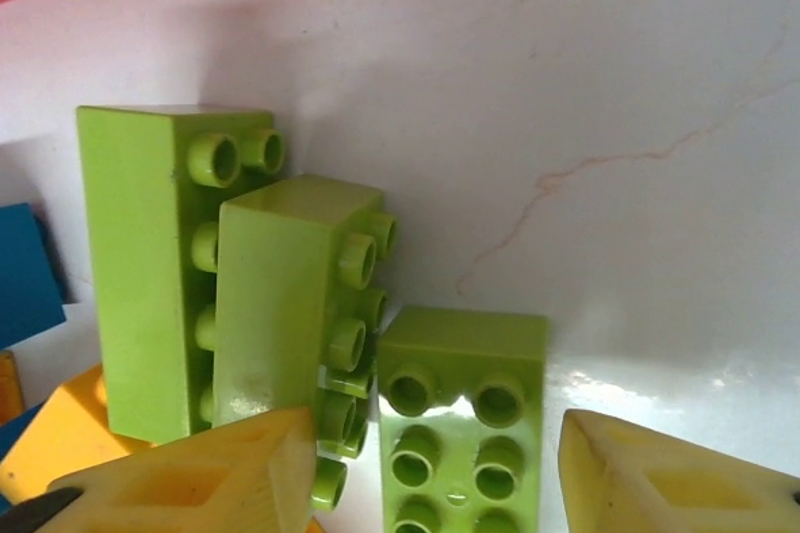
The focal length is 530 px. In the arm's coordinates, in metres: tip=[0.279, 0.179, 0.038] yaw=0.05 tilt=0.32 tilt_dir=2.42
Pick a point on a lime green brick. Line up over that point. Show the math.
Lime green brick: at (463, 441)
Spot straight below the gripper: (446, 414)
Gap right in the picture ≈ 0.004 m
Gap up in the picture ≈ -0.006 m
Picture right, in the arm's axes = (cos(yaw), sin(yaw)) = (cos(0.05), sin(0.05)) = (0.999, 0.050)
Picture up, in the arm's axes = (-sin(yaw), cos(yaw)) = (-0.050, 0.999)
Move = gap right × picture right + gap up × picture up = 0.004 × (0.999, 0.050) + (-0.006) × (-0.050, 0.999) = (0.004, -0.006) m
Target = tip + move = (0.279, 0.179) + (0.004, -0.006) = (0.283, 0.173) m
Length of the move = √(0.004² + (-0.006)²) = 0.007 m
Lined up before the move (within 0.02 m)? 0.007 < 0.02, so yes
